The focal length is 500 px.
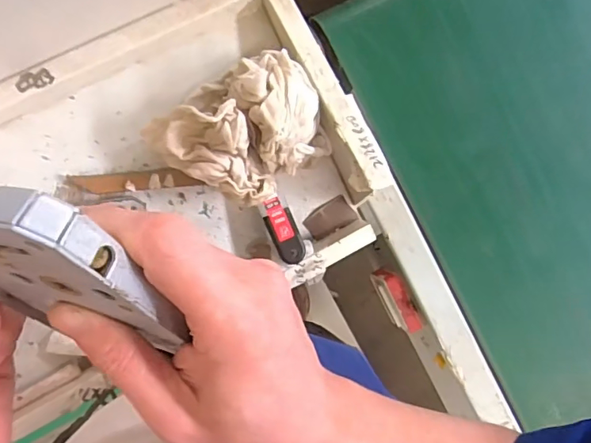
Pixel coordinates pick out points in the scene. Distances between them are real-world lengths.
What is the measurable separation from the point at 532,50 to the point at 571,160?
6.60 inches

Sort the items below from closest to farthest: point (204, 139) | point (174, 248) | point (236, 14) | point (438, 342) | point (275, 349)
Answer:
point (174, 248) → point (275, 349) → point (204, 139) → point (236, 14) → point (438, 342)

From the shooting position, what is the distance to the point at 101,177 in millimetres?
446

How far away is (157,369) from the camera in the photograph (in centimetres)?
19.9

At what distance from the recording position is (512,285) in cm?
69.0

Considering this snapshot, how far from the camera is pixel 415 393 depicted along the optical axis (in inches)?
56.62

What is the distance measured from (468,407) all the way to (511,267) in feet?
0.686

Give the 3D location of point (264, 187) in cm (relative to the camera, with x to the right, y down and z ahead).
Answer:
(-2.5, -2.8, 42.0)

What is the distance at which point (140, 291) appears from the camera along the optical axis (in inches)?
6.90

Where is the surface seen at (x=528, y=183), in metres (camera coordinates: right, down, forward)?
(0.330, -0.053, 0.690)

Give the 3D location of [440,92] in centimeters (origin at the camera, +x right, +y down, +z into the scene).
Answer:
(20.6, -18.2, 71.1)

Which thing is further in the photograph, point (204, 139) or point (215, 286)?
point (204, 139)

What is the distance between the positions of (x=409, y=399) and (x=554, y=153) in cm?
99.4

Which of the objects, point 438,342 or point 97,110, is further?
point 438,342

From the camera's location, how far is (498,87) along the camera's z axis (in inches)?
27.37

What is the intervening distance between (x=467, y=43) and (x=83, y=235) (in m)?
0.675

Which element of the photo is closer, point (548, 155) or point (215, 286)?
point (215, 286)

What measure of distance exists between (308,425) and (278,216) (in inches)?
10.29

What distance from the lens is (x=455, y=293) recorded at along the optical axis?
0.680 m

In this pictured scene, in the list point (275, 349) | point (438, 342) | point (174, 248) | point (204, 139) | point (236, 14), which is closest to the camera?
point (174, 248)

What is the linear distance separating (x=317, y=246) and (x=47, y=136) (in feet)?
0.791

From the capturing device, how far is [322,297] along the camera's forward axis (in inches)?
56.14

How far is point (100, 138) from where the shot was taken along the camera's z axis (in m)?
0.439
